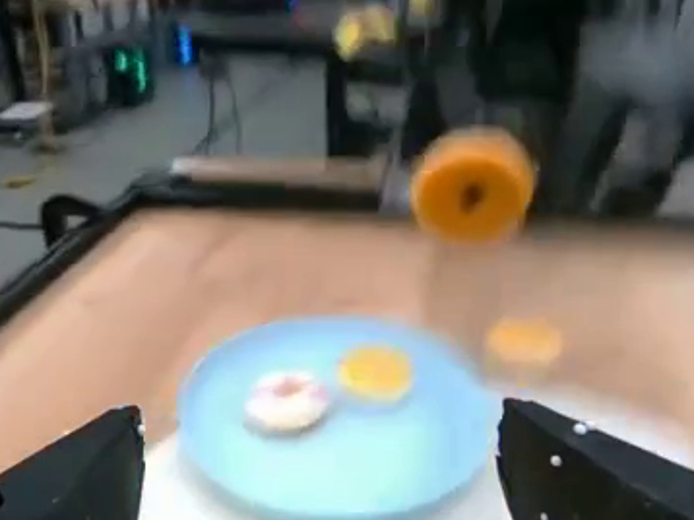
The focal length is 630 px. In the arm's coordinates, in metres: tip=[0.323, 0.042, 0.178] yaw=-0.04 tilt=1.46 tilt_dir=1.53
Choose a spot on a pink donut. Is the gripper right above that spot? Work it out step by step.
Pink donut: pixel (285, 404)
Going straight down, the gripper lands: below the image
Error right in the image: about 0.007 m
Error up in the image: about 0.232 m
Image right, in the arm's axes = (cos(yaw), sin(yaw)) = (cos(-0.04), sin(-0.04)) = (0.999, -0.040)
Image up, in the arm's axes = (-sin(yaw), cos(yaw)) = (0.040, 0.999)
Move = error right * image right + error up * image up = 0.007 * (0.999, -0.040) + 0.232 * (0.040, 0.999) = (0.016, 0.231) m
Goal = tip + move = (0.323, 0.042) + (0.016, 0.231) = (0.339, 0.273) m
Length of the move = sqrt(0.016^2 + 0.231^2) = 0.232 m
Lined up (within 0.02 m)? 0.232 >= 0.02, so no
